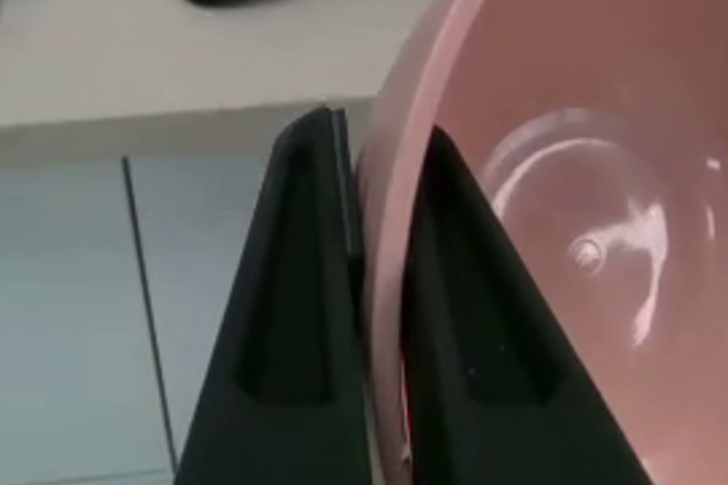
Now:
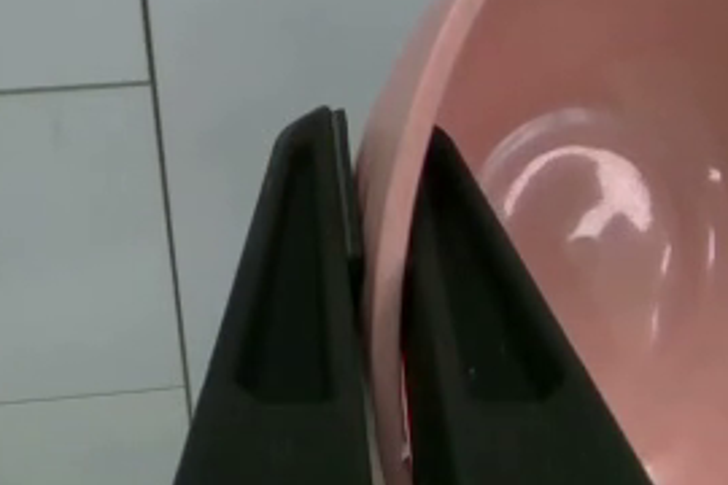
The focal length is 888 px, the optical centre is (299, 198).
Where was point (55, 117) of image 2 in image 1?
out of view
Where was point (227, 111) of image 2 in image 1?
hidden
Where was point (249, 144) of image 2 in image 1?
out of view
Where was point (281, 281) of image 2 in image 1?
on the gripper
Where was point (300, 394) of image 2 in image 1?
on the gripper
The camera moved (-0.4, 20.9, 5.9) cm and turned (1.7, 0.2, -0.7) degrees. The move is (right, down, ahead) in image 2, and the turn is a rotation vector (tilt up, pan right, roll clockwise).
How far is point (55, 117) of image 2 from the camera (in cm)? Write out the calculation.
In image 1: out of view, so can't triangulate
Depth ~ 40.4 cm
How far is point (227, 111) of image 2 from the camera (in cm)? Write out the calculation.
In image 1: hidden, so can't triangulate
Depth ~ 41.2 cm
